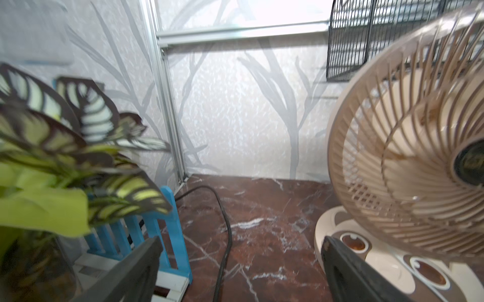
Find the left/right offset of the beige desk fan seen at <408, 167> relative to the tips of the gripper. 0.178 m to the right.
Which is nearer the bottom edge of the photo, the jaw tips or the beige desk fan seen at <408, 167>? The jaw tips.
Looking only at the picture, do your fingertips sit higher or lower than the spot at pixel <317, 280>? Higher.
